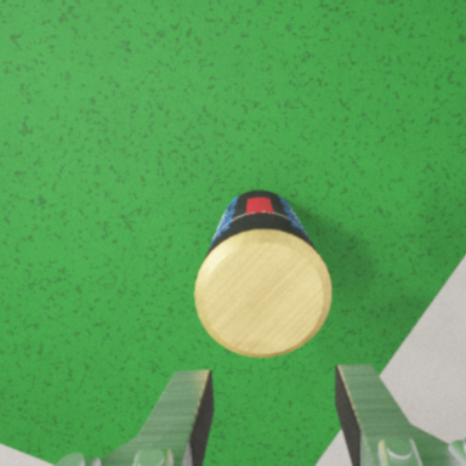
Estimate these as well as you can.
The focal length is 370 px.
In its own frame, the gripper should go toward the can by 0.00 m left and 0.02 m up.
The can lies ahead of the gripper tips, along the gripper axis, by 0.04 m.
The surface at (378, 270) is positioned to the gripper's right.
